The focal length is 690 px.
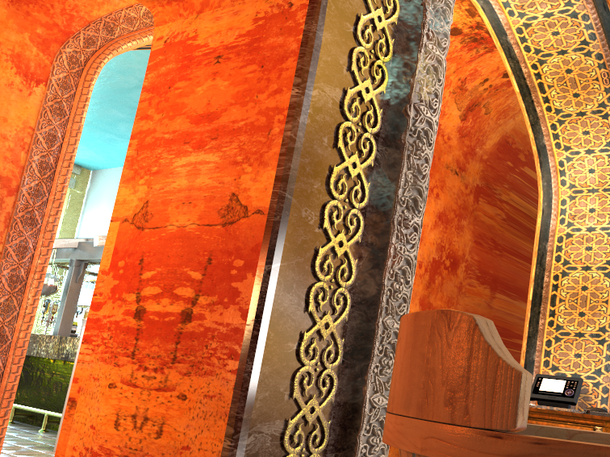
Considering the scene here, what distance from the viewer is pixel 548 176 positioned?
663 centimetres

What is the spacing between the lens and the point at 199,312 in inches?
112

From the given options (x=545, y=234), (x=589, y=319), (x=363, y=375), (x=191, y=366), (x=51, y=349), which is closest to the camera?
(x=191, y=366)

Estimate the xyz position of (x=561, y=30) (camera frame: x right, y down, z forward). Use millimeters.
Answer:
(2135, -1712, 5667)

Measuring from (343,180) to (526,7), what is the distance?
362 centimetres

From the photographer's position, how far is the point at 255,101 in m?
2.97

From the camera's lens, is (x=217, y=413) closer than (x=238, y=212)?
Yes

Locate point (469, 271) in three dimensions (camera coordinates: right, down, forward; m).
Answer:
(2.31, 0.60, 9.53)

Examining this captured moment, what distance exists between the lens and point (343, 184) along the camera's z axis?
294 centimetres

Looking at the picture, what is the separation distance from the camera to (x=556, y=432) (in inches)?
55.4

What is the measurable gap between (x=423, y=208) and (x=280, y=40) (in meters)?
0.95

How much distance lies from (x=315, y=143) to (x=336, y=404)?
108cm

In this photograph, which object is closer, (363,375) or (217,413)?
(217,413)

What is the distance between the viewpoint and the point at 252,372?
2578 millimetres

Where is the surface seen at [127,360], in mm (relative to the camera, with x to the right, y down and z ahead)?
(-707, 556, 3072)

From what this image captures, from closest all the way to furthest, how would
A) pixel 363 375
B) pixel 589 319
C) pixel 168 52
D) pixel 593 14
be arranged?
pixel 363 375
pixel 168 52
pixel 593 14
pixel 589 319

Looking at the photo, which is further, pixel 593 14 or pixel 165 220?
pixel 593 14

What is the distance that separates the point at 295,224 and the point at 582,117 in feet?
14.4

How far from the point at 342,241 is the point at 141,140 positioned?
1.16 m

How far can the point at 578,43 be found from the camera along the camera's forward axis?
568cm

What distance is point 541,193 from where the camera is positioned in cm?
670

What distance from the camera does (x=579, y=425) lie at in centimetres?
540

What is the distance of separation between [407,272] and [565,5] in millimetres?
3545
